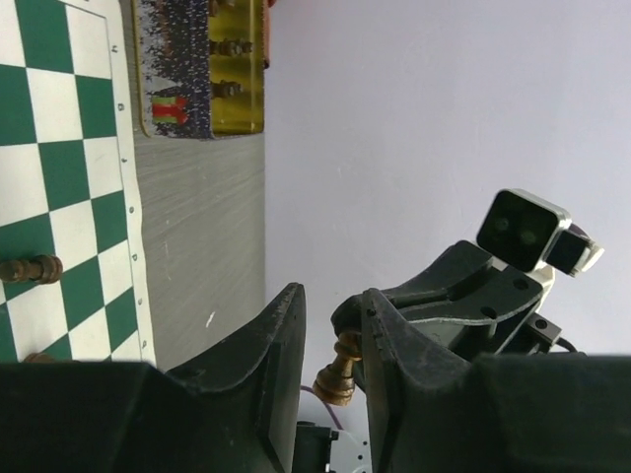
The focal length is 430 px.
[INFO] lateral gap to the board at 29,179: Left 16 cm.
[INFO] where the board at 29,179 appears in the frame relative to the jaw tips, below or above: Above.
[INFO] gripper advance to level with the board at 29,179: 8 cm.
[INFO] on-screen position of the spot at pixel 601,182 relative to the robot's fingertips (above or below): Above.
